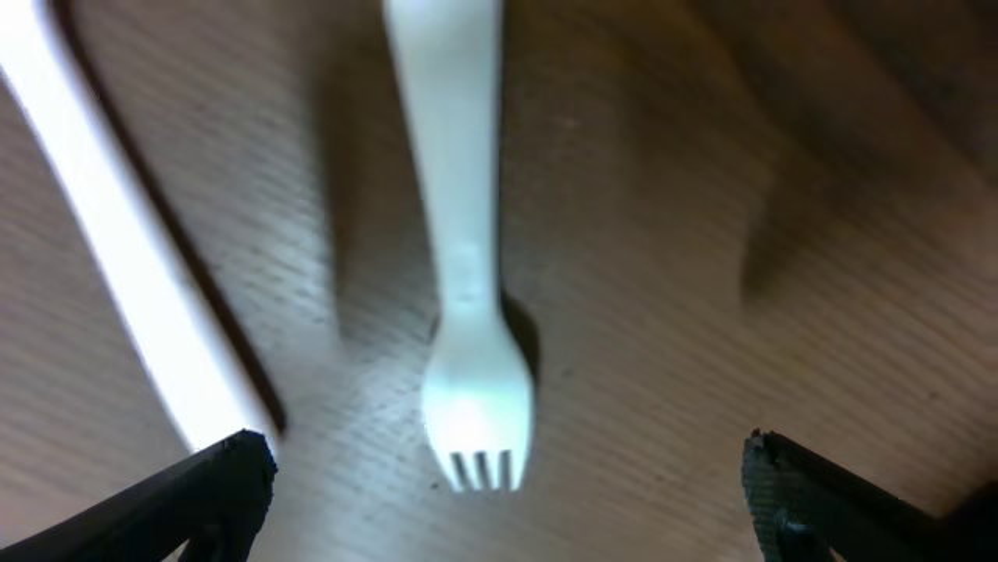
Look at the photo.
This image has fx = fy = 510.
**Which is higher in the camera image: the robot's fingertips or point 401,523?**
In the camera image, the robot's fingertips appear higher than point 401,523.

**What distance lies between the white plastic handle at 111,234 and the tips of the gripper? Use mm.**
94 millimeters away.

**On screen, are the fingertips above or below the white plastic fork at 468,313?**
The fingertips appear below the white plastic fork at 468,313 in the photo.

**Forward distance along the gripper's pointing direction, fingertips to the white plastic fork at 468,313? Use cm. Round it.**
Around 3 centimeters to go.

